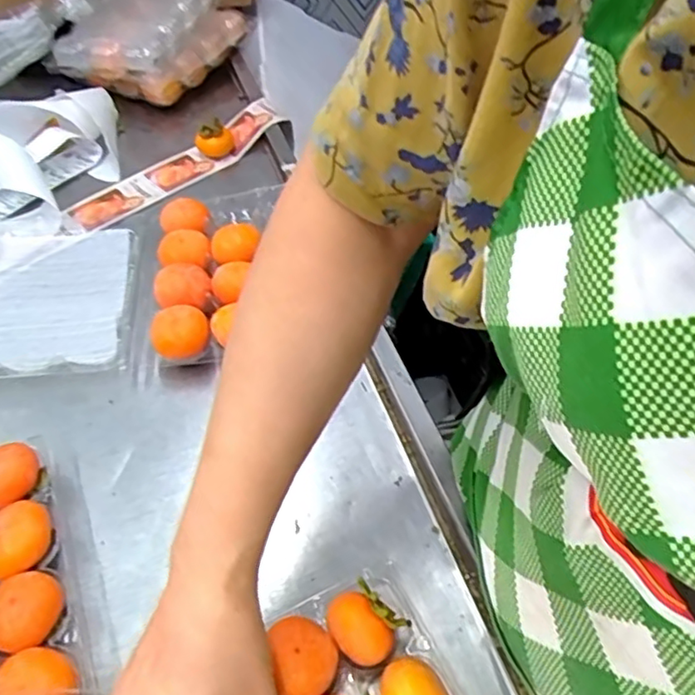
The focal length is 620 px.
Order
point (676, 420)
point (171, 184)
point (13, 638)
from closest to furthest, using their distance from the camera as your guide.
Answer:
point (676, 420), point (13, 638), point (171, 184)

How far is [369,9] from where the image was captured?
1.21 metres

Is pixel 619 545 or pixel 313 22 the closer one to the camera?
pixel 619 545

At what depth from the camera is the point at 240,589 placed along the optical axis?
11.44 inches

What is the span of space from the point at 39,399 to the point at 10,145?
1.126 ft

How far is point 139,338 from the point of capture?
1.870ft

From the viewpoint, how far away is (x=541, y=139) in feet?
0.68

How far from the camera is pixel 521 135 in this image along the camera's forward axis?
233 mm

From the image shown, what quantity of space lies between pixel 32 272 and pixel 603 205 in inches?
23.87

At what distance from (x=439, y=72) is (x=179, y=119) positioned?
683mm

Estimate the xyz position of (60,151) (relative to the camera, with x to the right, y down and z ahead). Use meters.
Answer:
(-0.349, -0.238, 0.753)

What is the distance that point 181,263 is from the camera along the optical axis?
59.1cm

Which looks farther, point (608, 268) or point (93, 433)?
point (93, 433)

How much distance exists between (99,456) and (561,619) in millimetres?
377

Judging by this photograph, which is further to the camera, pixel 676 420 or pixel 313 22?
pixel 313 22

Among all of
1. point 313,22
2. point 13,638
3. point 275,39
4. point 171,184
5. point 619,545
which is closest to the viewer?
point 619,545

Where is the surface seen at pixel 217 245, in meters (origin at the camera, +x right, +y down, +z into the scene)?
(-0.127, -0.099, 0.605)

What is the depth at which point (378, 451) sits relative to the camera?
1.661ft

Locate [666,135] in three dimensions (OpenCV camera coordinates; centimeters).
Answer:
(8.9, -5.9, 17.3)

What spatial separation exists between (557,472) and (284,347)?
138mm

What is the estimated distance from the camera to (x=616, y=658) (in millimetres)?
255

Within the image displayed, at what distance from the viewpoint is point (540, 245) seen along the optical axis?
20.4 cm

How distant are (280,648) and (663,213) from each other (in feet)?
1.07
